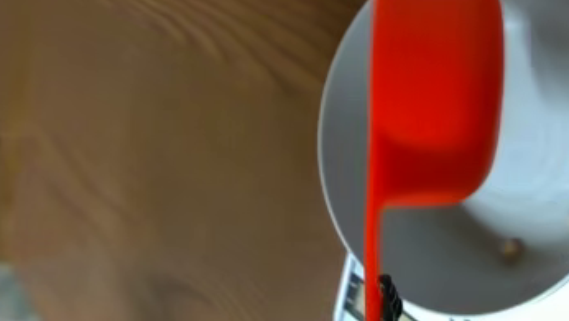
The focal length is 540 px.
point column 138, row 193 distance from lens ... 21in
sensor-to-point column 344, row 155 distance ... 8in
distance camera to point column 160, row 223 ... 20in
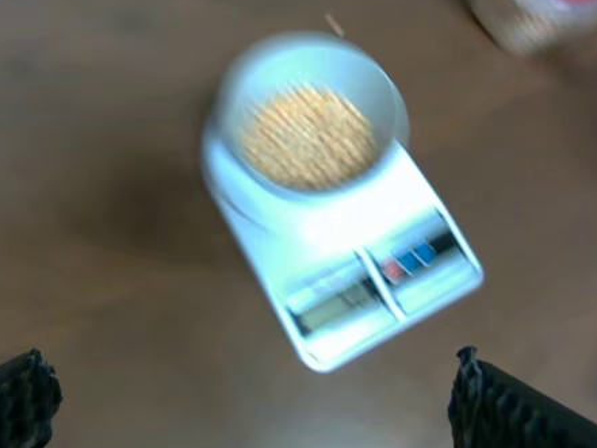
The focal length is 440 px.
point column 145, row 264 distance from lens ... 13in
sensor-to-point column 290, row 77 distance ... 13in
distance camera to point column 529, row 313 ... 14in
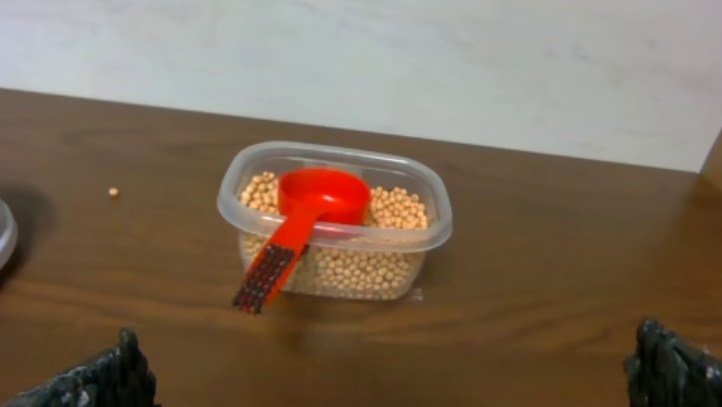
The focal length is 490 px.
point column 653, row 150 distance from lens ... 27in
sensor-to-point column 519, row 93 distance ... 24in
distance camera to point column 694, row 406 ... 3in
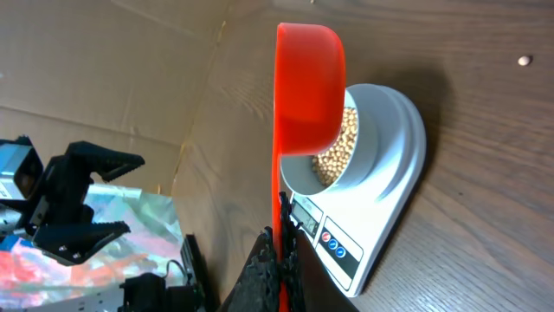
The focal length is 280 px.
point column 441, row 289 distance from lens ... 9in
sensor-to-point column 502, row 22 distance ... 10in
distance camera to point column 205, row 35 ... 37in
